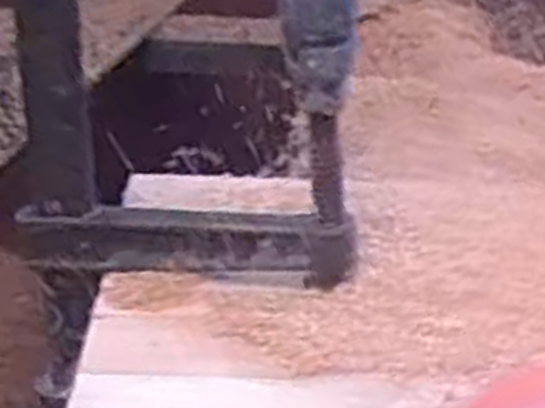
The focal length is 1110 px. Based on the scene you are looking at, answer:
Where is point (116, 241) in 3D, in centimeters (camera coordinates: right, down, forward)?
(-7.7, 1.9, 55.1)

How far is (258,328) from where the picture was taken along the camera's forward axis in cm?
52.1

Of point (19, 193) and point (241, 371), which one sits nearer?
point (241, 371)

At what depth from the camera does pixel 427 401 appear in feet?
1.570

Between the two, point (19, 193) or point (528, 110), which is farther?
point (19, 193)

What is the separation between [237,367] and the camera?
1.643 ft

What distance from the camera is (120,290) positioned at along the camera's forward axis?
0.549 metres

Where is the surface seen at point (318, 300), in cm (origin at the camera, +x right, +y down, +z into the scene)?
(2.3, 4.7, 54.0)

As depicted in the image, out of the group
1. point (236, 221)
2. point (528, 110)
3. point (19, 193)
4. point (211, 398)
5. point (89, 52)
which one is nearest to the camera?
point (211, 398)

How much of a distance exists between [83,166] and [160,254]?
18.90 inches

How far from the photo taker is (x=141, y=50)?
47.33 inches

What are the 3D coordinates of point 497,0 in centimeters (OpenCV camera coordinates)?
(25.0, -22.6, 123.5)

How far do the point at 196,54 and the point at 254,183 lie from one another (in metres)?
0.611

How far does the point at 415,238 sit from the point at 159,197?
0.482ft

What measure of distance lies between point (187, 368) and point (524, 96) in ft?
1.550

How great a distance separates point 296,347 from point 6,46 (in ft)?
2.487

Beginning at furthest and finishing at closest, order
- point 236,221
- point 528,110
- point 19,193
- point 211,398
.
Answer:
point 19,193 → point 528,110 → point 236,221 → point 211,398

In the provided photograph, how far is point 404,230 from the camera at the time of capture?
60.6cm

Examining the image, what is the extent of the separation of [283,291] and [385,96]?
1.076 ft

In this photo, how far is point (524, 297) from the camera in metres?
0.551

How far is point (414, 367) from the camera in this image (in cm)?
49.9

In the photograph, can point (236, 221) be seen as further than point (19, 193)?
No

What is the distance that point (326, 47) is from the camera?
1.589 ft
